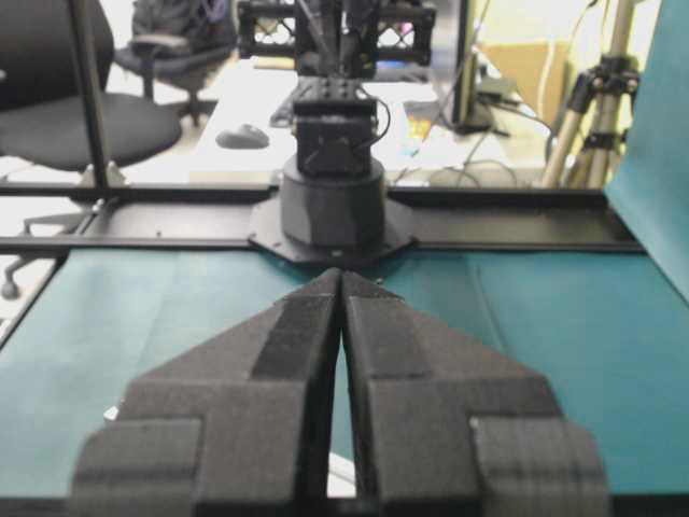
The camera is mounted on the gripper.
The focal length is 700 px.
Input: In this picture, how far from the camera is the spot at (17, 154)? Use feet. Roughly is fine.
Output: 6
Input: Which is the more distant of the spot at (132, 142) and the spot at (251, 491)?
Output: spot at (132, 142)
Input: Please verify whether the lens is less than 7 ft from the spot at (206, 70). Write 1 for yes and 0 for no.
Output: 0
Input: Roughly how much farther back than the spot at (411, 324) is the spot at (171, 143)? Use feet. Roughly is fine.
Output: 6
Input: I want to know how far the spot at (83, 284) is from the spot at (206, 70). Use feet. Roughly is fine.
Output: 9
